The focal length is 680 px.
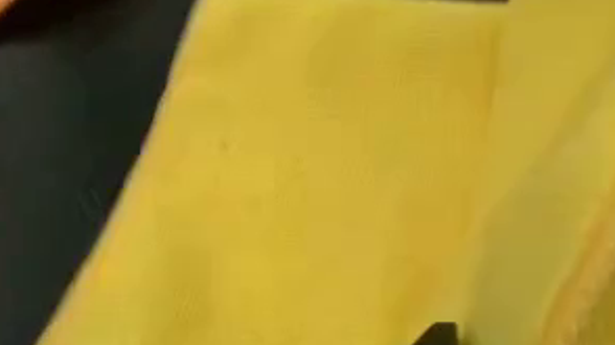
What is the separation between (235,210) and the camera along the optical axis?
0.208 meters

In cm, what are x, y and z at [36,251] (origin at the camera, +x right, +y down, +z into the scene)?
(-8.3, 2.6, 22.5)

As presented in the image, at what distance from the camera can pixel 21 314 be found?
21.3 cm

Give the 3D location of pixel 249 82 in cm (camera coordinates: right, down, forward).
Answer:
(-1.8, -2.9, 23.4)

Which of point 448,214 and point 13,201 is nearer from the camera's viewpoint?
point 448,214

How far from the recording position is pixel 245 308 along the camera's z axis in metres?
0.190

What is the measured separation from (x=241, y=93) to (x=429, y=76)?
0.062 meters

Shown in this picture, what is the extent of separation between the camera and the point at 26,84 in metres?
0.269

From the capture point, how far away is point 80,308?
0.198 meters

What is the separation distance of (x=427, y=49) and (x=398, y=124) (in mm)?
30

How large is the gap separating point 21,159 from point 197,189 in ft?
0.235

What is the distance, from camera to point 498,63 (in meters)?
0.206

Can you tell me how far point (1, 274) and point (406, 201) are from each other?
127 millimetres

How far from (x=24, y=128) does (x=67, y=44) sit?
39mm

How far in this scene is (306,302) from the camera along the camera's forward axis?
0.188 m

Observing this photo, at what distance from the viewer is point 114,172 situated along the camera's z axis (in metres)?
0.237

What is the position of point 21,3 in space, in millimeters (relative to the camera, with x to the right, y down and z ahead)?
(-111, -66, 294)

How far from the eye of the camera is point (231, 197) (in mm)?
211

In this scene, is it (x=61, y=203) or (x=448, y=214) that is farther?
(x=61, y=203)

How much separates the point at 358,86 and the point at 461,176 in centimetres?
4.9
